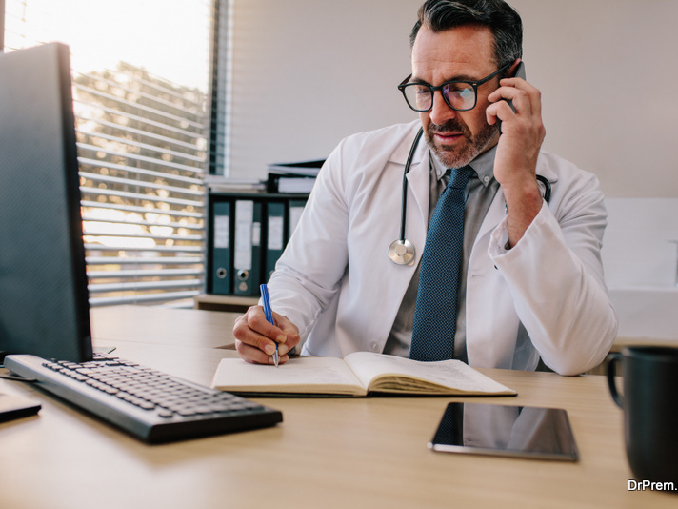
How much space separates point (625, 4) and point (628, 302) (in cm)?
128

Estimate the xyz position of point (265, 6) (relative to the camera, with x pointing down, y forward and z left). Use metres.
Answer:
(-1.30, 3.04, 0.39)

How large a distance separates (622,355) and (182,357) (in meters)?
0.79

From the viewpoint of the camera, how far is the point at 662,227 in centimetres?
239

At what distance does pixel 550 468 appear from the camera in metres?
0.55

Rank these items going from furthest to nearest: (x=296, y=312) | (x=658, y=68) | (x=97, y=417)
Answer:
(x=658, y=68) > (x=296, y=312) > (x=97, y=417)

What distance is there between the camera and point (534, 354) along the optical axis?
1408 mm

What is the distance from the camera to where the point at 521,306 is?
1.11 m

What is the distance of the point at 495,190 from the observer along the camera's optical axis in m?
1.39

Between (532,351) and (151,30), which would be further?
(151,30)

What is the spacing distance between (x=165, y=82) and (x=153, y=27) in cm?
24

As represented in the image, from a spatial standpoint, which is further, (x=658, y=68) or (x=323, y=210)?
(x=658, y=68)

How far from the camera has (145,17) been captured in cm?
245

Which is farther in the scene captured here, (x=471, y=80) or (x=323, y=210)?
(x=323, y=210)

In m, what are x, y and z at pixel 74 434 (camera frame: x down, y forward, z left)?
(0.19, 0.61, 0.28)

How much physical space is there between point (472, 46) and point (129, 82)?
1596 mm

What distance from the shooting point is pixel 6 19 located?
186 centimetres

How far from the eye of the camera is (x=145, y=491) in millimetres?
476

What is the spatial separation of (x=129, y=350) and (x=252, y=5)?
2.44 m

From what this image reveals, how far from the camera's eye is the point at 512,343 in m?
1.28

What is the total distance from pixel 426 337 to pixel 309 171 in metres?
1.28

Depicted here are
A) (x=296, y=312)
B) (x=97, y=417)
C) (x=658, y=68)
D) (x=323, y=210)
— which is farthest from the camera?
(x=658, y=68)

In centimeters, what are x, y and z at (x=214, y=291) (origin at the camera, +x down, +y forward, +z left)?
(15, 244, 52)
